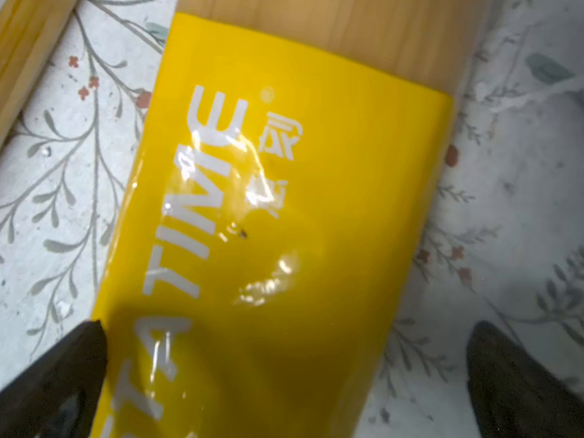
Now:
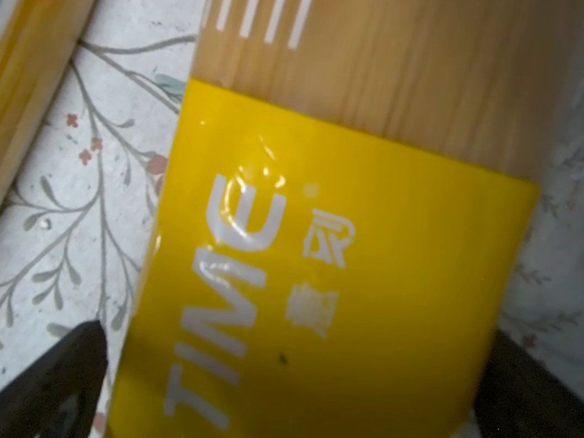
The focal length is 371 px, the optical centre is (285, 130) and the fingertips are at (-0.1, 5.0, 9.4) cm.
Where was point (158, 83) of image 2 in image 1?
[148, 30]
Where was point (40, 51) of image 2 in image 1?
out of view
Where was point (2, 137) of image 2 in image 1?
[14, 66]
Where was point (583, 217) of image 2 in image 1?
[501, 144]
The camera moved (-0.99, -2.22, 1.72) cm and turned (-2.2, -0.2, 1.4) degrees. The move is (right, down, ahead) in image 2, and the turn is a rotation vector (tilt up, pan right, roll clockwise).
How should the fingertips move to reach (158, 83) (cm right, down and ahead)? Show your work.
Same point in image 1: (148, 30)
Lens distortion: small
Corrected for the turn = (148, 30) rotated by (2.2, 0.2, -1.4) degrees = (145, 18)
Shift in y = 18 − 83 = -65 px
Pixels from centre = 18 − 130 = -112 px
Depth = (focal length × move down − pixels from centre × move ahead) / shift = (371 × (-2.22) − (-112) × 1.72) / (-65) = (-823.62 − (-192.64)) / (-65) = -630.98 / (-65) = 9.7 cm
Right of the camera = (x − centre x) × depth / focal length = (158 − 285) × 9.7 / 371 = -3.3 cm
Down from the camera = (y − centre y) × depth / focal length = (83 − 130) × 9.7 / 371 = -1.2 cm
From the fingertips = (right, down, depth) − fingertips = (-3.3, -1.2, 9.7) − (-0.1, 5.0, 9.4) = (-3.2, -6.2, 0.3) cm
Between the fingers? no
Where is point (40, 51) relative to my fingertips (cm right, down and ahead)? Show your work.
Same point in image 1: out of view, so can't triangulate
Depth by eye ≈ 9.4 cm
Right of the camera = (x − centre x) × depth / focal length = (40 − 285) × 9.4 / 371 = -6.2 cm
Down from the camera = (y − centre y) × depth / focal length = (51 − 130) × 9.4 / 371 = -2.0 cm
From the fingertips = (right, down, depth) − fingertips = (-6.2, -2.0, 9.4) − (-0.1, 5.0, 9.4) = (-6.1, -7.0, 0.0) cm
Between the fingers? no
